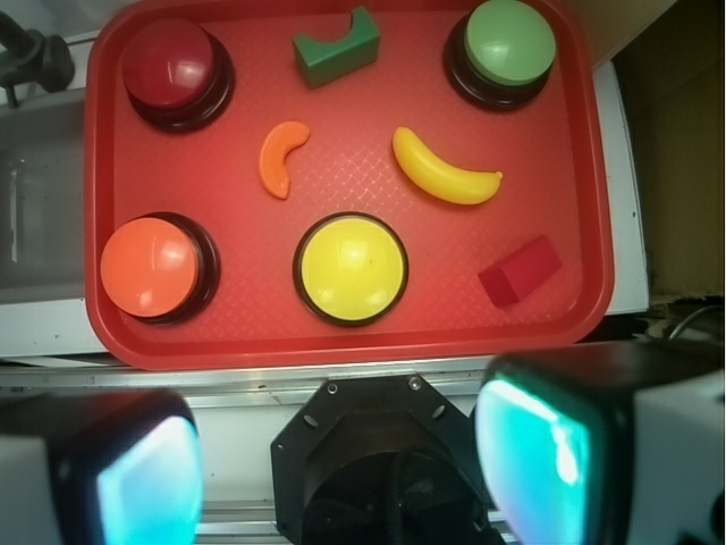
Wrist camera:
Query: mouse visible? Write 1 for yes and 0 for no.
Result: 0
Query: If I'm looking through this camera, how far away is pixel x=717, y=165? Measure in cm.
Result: 24.1 centimeters
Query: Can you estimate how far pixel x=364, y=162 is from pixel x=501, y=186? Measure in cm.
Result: 11.5 centimeters
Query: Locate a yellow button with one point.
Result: x=349, y=269
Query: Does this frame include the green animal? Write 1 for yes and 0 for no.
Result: 0
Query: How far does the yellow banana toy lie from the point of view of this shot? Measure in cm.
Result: 28.7 centimeters
